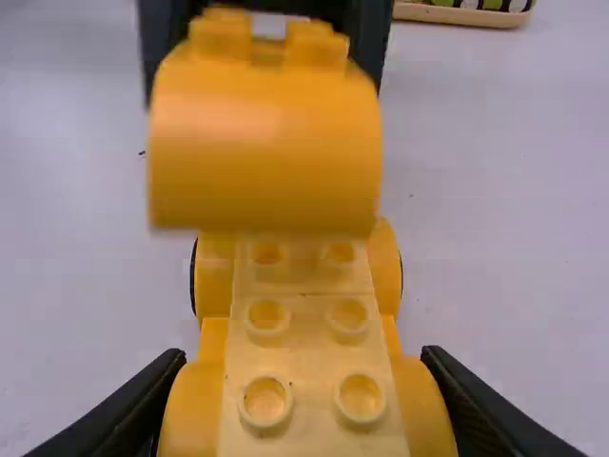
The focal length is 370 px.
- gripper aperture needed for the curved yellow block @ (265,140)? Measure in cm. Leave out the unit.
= 3.4
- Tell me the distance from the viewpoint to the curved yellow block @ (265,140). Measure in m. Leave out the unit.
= 0.055
